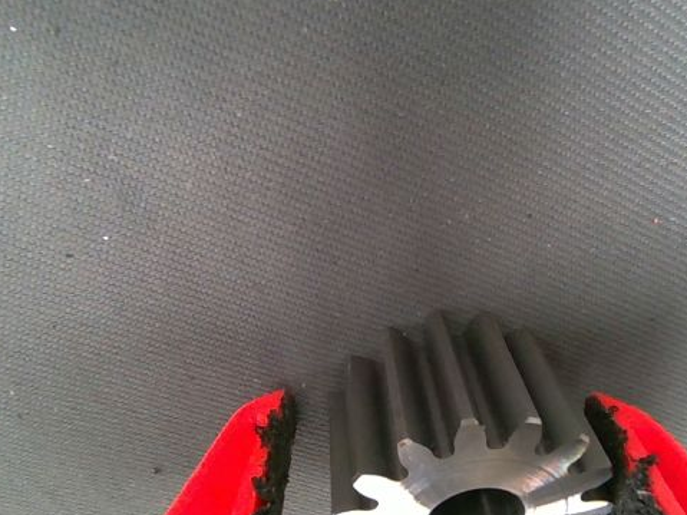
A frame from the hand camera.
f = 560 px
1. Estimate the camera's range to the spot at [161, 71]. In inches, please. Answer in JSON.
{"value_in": 2.8}
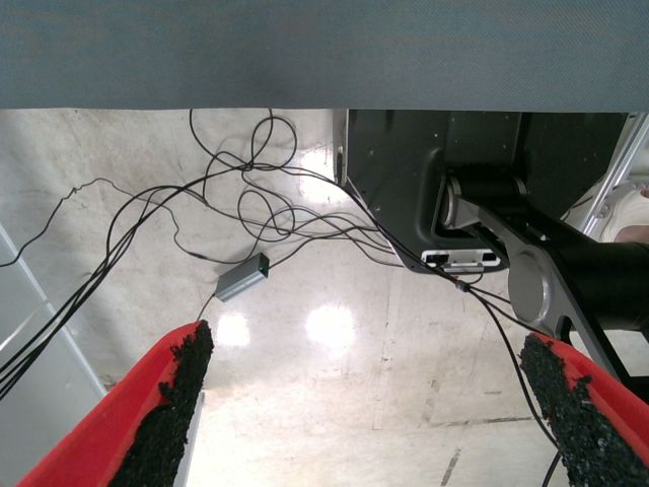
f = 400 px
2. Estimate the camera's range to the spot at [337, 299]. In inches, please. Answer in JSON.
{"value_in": 63.8}
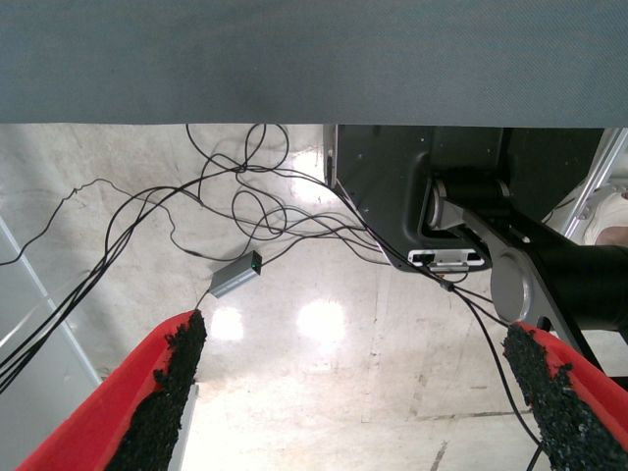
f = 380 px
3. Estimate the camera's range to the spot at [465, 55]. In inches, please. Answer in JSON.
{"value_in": 7.7}
